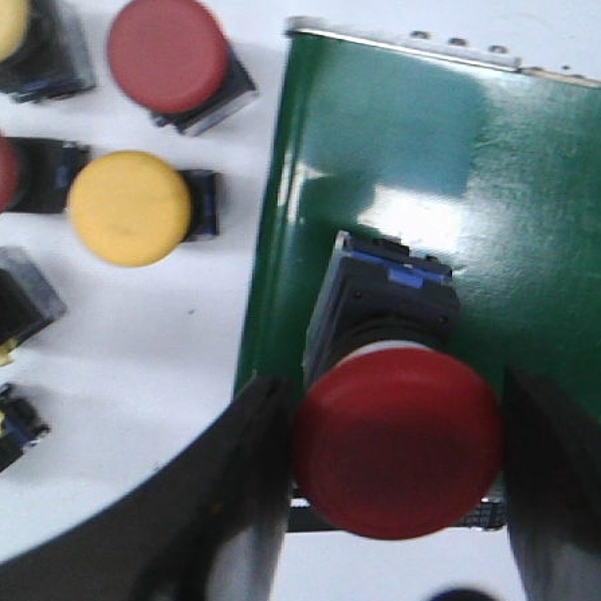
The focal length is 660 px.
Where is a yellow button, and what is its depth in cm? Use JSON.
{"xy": [130, 201], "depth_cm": 21.7}
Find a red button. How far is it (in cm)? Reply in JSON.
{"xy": [399, 446], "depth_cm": 11.3}
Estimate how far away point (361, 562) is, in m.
0.320
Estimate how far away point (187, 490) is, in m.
0.076
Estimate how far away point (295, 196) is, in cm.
22.7
